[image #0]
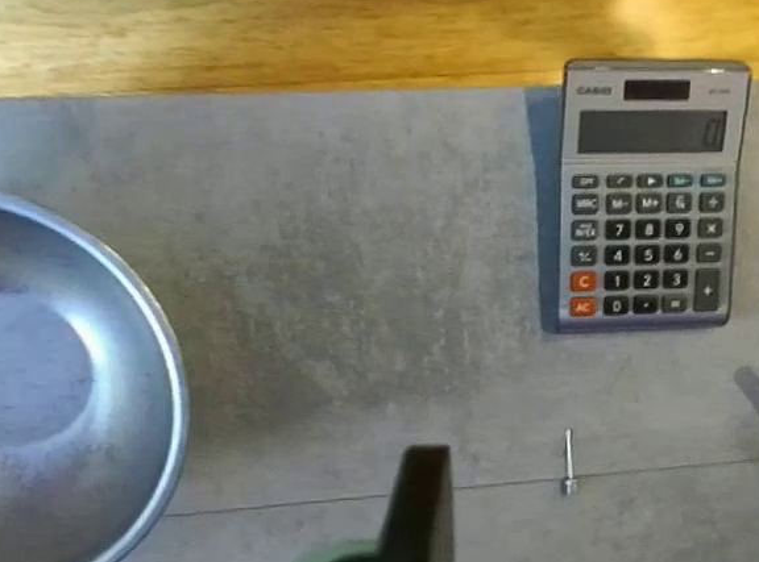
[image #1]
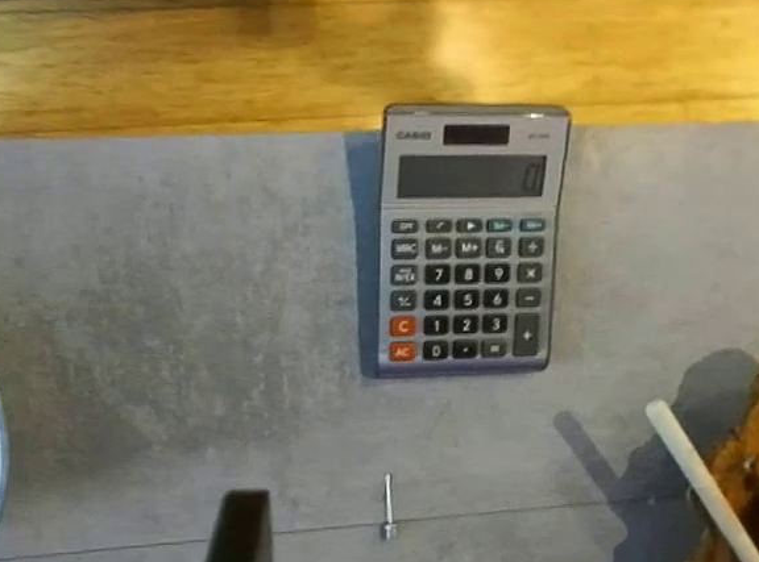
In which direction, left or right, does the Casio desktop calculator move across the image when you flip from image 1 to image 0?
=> right
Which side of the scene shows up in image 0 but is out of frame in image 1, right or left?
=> left
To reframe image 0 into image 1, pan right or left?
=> right
